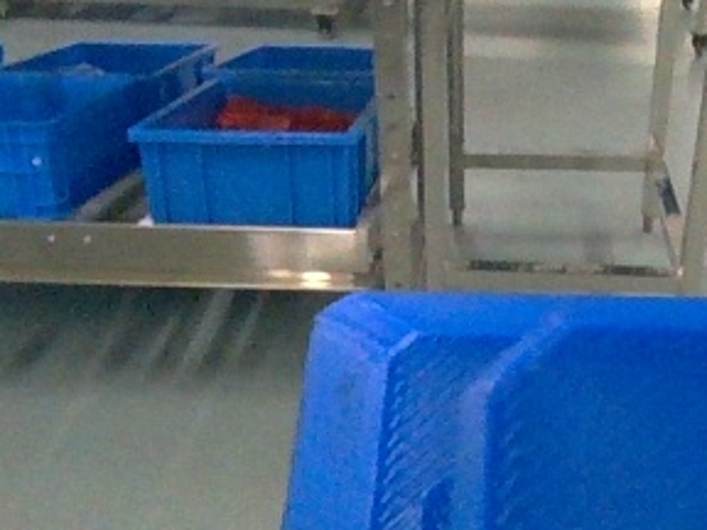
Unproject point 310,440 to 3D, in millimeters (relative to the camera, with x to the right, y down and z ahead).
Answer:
(-3, 13, 73)

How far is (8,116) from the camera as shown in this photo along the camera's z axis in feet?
6.917

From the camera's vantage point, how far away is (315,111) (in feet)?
6.477

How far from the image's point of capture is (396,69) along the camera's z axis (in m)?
1.583

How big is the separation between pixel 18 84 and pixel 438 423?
7.019ft

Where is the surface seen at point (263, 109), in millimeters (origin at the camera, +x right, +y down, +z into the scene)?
(-167, -301, 2005)

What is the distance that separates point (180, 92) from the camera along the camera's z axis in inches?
88.50

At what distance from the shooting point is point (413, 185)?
69.11 inches

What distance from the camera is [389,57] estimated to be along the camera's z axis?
1.570 m

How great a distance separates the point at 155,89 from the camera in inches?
83.52

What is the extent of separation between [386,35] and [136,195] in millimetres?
563

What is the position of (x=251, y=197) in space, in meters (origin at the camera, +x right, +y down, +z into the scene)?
(-0.156, -0.105, 1.638)

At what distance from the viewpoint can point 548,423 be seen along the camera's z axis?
2.63 inches

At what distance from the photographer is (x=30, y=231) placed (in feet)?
5.521
